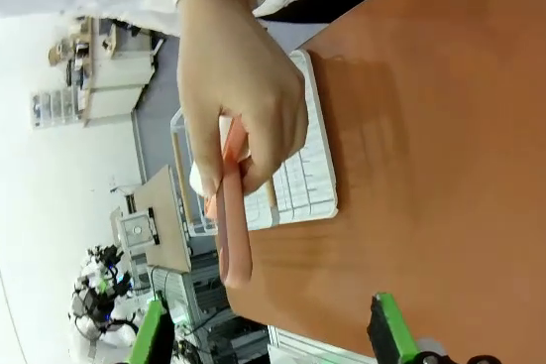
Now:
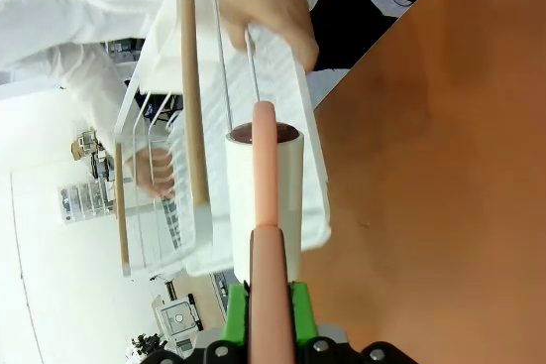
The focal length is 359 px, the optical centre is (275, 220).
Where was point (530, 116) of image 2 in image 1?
[473, 96]
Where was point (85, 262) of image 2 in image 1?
[49, 170]
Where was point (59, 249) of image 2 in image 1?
[25, 155]
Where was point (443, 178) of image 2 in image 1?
[392, 131]
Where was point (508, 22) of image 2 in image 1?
[473, 15]
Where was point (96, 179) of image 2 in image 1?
[69, 86]
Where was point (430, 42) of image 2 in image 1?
[403, 16]
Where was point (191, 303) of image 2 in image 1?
[151, 216]
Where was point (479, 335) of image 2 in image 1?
[403, 270]
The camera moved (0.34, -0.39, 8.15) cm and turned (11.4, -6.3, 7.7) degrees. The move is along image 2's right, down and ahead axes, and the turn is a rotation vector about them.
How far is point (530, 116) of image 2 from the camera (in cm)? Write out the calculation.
In image 1: (473, 96)
Lens distortion: too large to triangulate
Depth by eye ≈ 29.6 cm
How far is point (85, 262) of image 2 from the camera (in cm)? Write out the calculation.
In image 1: (49, 170)
Lens distortion: too large to triangulate
Depth by eye ≈ 475.8 cm
